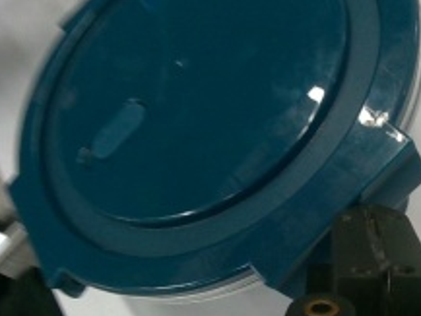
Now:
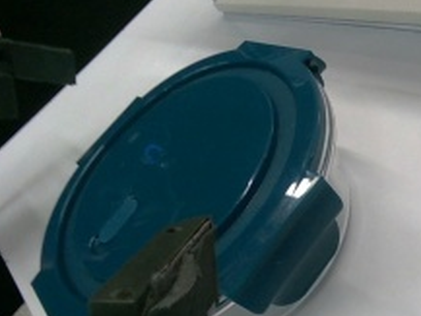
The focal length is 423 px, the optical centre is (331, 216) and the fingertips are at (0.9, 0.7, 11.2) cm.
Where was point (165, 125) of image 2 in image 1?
[185, 3]
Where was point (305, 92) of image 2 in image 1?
out of view
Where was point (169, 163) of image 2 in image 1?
[189, 62]
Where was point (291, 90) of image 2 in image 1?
out of view
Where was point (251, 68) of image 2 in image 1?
out of view
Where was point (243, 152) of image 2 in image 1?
[299, 67]
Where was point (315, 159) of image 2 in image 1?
[403, 109]
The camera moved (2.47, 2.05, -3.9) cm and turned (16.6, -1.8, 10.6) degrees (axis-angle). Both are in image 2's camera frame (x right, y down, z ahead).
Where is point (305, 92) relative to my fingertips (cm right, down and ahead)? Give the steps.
Match in image 1: out of view, so can't triangulate
Estimated depth: about 16.9 cm
Right of the camera = (x - centre x) * depth / focal length = (305 - 331) * 16.9 / 423 = -1.0 cm
Down from the camera = (y - centre y) * depth / focal length = (92 - 216) * 16.9 / 423 = -5.0 cm
Offset = (right, down, depth) - fingertips = (-1.0, -5.0, 16.9) - (0.9, 0.7, 11.2) = (-1.9, -5.7, 5.7) cm
Between the fingers? no
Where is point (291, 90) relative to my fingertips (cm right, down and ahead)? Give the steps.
Match in image 1: out of view, so can't triangulate
Estimated depth: about 17.4 cm
Right of the camera = (x - centre x) * depth / focal length = (291 - 331) * 17.4 / 423 = -1.6 cm
Down from the camera = (y - centre y) * depth / focal length = (90 - 216) * 17.4 / 423 = -5.2 cm
Offset = (right, down, depth) - fingertips = (-1.6, -5.2, 17.4) - (0.9, 0.7, 11.2) = (-2.5, -5.9, 6.2) cm
Between the fingers? no
